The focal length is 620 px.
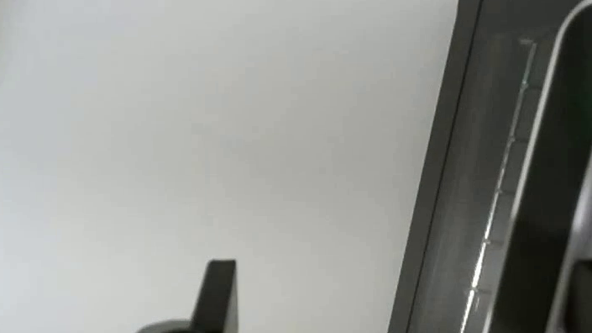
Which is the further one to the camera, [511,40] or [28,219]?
[28,219]

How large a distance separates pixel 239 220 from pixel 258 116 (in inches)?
2.46

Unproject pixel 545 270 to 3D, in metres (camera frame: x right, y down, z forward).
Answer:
(0.068, 0.028, 0.166)

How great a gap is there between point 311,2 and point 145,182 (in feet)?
0.461

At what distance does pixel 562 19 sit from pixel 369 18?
0.433 ft

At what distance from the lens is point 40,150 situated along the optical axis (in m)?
0.360

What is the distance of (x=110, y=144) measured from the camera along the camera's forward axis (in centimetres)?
36.0

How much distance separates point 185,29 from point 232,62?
0.032 meters

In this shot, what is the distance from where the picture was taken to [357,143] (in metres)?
0.362

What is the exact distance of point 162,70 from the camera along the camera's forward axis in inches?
14.01

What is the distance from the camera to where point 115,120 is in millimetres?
358

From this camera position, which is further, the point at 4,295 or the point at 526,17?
the point at 4,295

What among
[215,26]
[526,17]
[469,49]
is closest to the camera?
[526,17]

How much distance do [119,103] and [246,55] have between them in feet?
0.257

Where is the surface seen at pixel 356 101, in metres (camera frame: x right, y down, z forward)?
(0.035, -0.037, 0.360)

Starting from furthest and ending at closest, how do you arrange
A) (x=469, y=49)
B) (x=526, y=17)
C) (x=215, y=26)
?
(x=215, y=26), (x=469, y=49), (x=526, y=17)

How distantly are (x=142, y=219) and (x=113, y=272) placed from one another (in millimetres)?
37

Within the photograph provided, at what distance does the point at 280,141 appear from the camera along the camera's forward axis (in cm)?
36.1

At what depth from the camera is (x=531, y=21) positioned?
0.864ft

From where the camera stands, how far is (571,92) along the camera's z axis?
0.543 feet

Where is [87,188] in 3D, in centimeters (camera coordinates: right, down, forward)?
(-12.3, 1.3, 36.2)

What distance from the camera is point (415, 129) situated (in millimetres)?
363

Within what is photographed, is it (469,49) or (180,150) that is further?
(180,150)
